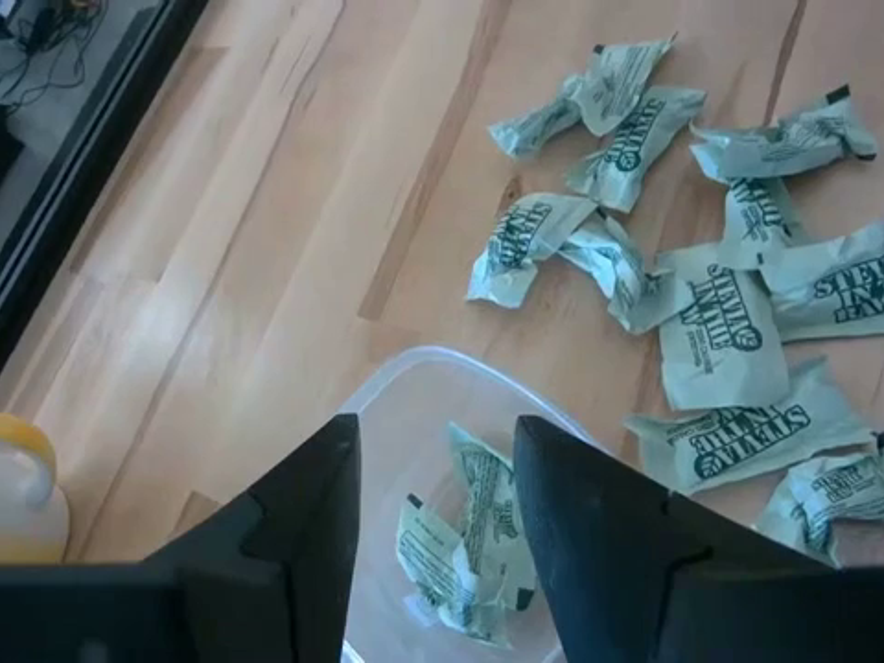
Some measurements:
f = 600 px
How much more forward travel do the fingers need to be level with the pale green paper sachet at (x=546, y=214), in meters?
0.124 meters
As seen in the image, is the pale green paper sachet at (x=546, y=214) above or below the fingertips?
above
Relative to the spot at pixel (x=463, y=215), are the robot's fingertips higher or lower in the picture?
lower
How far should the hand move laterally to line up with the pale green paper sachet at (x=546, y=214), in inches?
1.9 inches right
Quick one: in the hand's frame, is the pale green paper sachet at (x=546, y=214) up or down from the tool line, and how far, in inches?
0.9 inches up
